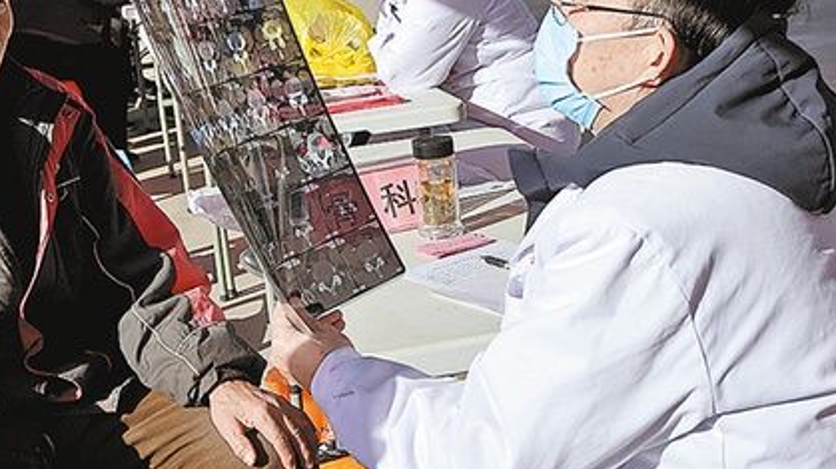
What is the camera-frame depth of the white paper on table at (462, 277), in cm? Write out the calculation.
Opposite edges: (408, 277), (508, 277)
Physical size across the line of sight: about 19.9 cm
Size in the image = 508 - 408 = 100 px
Focal length: about 1500 px
Depth = focal length * physical size / size in the image = 1500 * 19.9 / 100 = 298.5 cm
